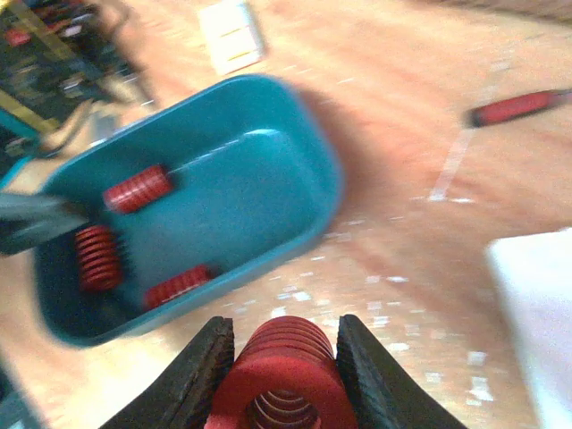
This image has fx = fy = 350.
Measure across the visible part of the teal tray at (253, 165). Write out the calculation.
Physical size: about 24.4 cm
Edge pixels: (36, 281), (324, 137)
Apparent size = sqrt((324 - 36)^2 + (281 - 137)^2) = 322 px
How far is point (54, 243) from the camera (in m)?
0.290
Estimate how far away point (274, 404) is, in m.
0.093
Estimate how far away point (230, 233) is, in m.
0.312
